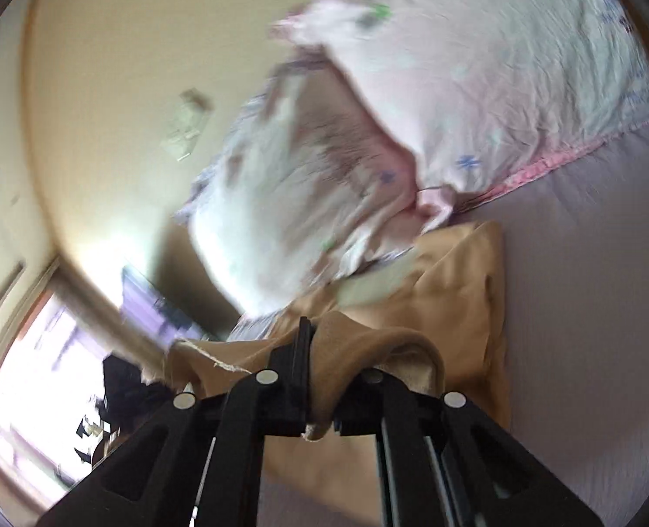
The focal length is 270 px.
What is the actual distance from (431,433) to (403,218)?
1.087ft

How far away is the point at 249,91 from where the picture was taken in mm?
430

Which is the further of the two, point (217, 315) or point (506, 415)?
point (217, 315)

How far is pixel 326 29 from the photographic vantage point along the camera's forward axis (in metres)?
0.258

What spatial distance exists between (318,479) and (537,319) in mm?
246

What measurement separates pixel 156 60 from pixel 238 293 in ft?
2.008

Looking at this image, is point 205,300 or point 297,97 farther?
point 205,300

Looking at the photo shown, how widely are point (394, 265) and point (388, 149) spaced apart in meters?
0.166

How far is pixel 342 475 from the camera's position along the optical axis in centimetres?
18.8

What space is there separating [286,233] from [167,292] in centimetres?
106.5

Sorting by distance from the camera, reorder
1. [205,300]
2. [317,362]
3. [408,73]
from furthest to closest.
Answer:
[205,300] → [408,73] → [317,362]

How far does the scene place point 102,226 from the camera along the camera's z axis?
99.3cm

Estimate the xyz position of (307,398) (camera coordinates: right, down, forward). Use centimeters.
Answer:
(-0.5, 4.1, 7.5)

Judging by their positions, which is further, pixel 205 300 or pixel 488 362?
pixel 205 300

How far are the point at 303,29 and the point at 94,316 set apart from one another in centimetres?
322.8

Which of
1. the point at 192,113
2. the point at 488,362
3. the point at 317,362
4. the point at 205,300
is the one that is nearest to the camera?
the point at 317,362

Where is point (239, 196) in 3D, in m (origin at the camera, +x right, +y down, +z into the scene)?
(-0.144, -0.113, 0.432)

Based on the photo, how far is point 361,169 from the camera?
351mm

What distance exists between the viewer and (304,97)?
32.0cm

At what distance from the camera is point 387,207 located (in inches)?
14.32

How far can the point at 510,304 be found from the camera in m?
0.195

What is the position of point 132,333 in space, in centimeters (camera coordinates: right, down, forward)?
(-209.8, 77.8, 231.6)

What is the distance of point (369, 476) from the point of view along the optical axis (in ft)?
0.559
